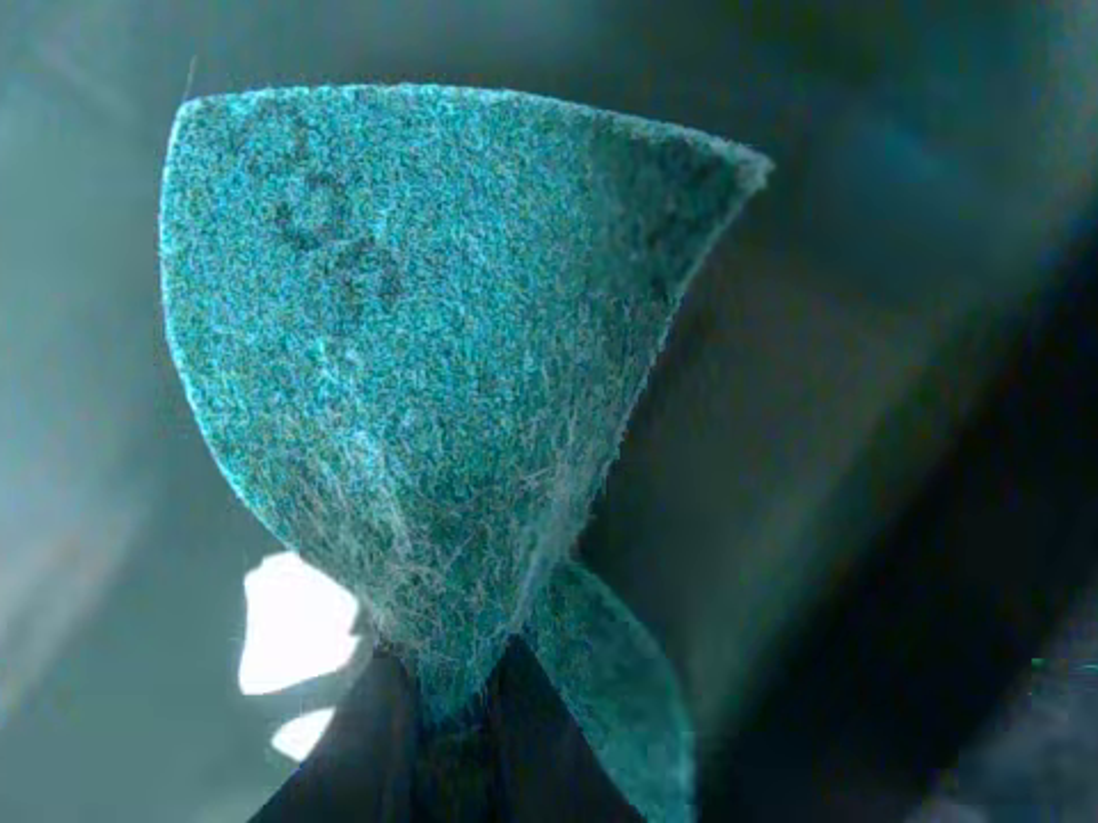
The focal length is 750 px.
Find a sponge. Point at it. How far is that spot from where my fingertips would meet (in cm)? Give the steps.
Where the fingertips would meet: pixel (442, 676), depth ≈ 9.5 cm
Sponge: pixel (438, 241), depth ≈ 7.9 cm
Ahead = object depth - fingertip depth = 7.9 - 9.5 = -1.6 cm
Right of the fingertips ≈ 0.0 cm
Down from the fingertips ≈ -5.2 cm
Straight-line distance = sqrt(ahead^2 + right^2 + down^2) = sqrt((-1.6)^2 + 0.0^2 + (-5.2)^2) = 5.4 cm
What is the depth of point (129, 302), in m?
0.123
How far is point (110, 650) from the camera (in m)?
0.128
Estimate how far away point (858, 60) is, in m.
0.114
